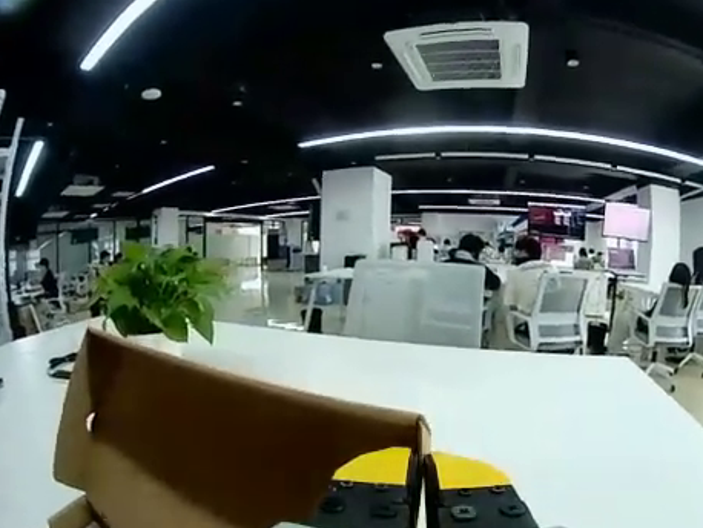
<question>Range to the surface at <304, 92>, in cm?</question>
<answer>293.9cm</answer>
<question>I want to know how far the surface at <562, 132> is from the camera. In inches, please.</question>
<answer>120.8in</answer>
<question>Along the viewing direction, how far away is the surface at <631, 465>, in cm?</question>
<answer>25.9cm</answer>
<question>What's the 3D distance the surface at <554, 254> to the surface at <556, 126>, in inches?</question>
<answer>65.1in</answer>
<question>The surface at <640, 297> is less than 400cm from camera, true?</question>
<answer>Yes</answer>
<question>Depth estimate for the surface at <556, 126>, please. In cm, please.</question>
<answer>304.0cm</answer>
